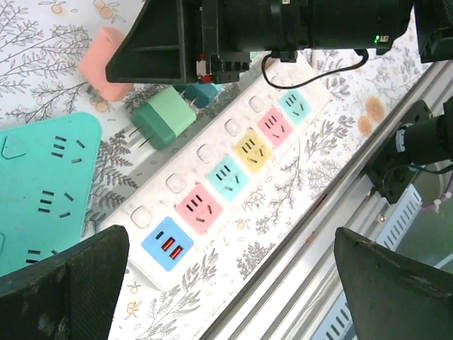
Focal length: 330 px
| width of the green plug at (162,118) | 5.0 cm |
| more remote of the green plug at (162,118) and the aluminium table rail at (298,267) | The aluminium table rail |
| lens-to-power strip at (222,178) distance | 31.2 cm |
